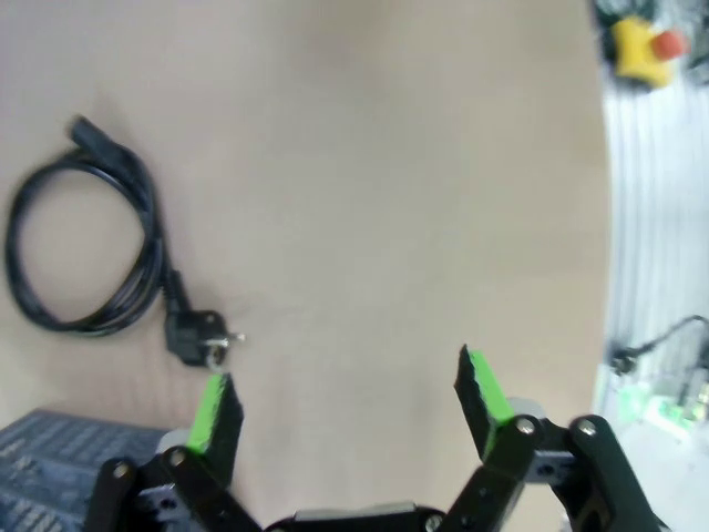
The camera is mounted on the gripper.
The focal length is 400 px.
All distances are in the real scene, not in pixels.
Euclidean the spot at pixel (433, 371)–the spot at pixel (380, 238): 10.3 centimeters.
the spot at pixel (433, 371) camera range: 28.1 centimeters.
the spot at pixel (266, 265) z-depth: 26.3 centimeters.
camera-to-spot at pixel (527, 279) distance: 27.8 centimeters.
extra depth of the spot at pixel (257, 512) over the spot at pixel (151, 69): 5.1 centimeters.
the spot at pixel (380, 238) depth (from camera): 26.6 centimeters.
